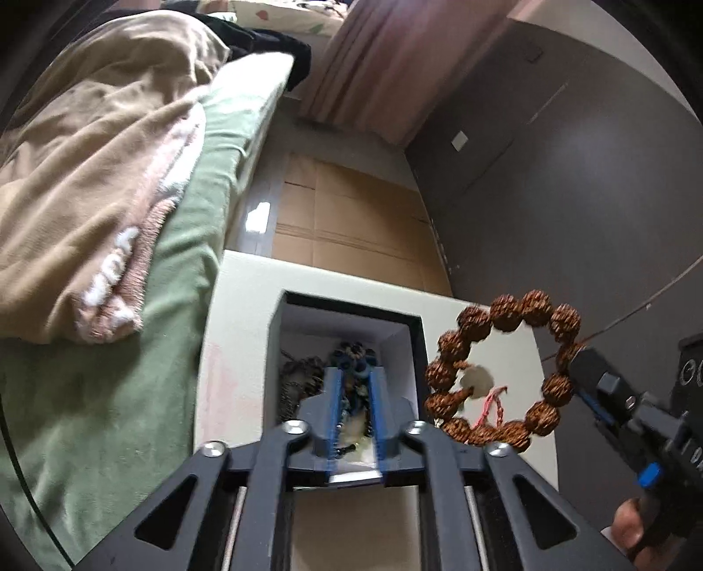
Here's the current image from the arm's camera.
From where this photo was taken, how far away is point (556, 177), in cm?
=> 60.7 centimeters.
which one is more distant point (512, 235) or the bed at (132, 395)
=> Point (512, 235).
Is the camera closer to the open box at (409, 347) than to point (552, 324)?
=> No.
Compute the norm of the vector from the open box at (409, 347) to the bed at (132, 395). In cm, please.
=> 21.3 centimeters.
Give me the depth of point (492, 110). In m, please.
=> 0.835 meters.
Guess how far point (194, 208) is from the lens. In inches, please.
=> 9.2 inches.
